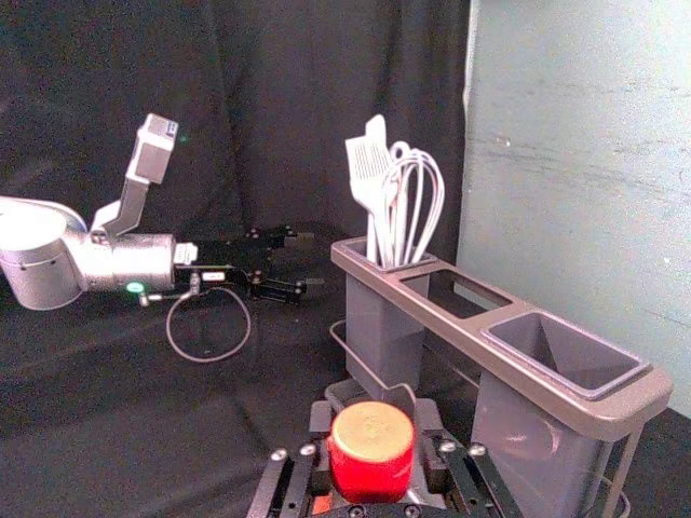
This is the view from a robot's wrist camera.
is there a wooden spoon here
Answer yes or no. No.
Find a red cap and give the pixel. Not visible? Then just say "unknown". column 373, row 452
